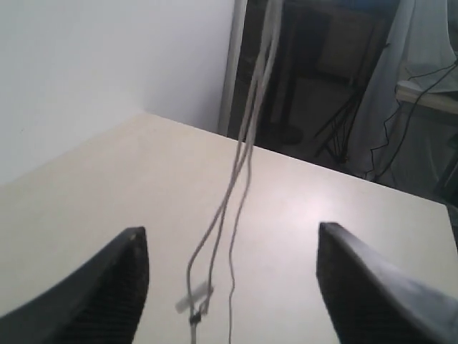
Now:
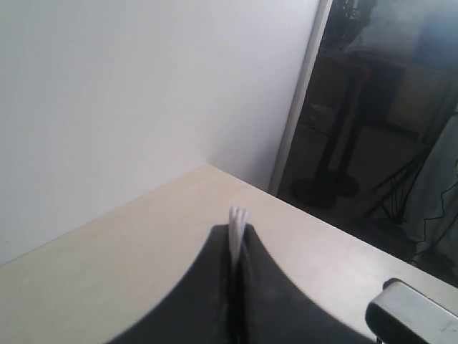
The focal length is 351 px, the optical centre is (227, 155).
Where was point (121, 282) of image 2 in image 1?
[52, 250]
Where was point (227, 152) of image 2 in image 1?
[166, 98]
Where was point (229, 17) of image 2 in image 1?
out of view
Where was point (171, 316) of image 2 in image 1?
on the gripper
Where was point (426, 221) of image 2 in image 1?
[371, 151]
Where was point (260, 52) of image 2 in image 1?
out of view
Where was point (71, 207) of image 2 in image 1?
out of view
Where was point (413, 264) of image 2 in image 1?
hidden
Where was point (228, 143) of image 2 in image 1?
[166, 88]
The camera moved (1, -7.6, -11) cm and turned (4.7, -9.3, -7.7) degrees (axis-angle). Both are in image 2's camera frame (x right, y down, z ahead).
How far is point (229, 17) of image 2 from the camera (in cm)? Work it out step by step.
Same point in image 1: out of view, so can't triangulate
Estimated depth: about 84.4 cm
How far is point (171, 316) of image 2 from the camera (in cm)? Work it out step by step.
Same point in image 1: it moves with the camera, so can't triangulate
Estimated depth: about 6.7 cm
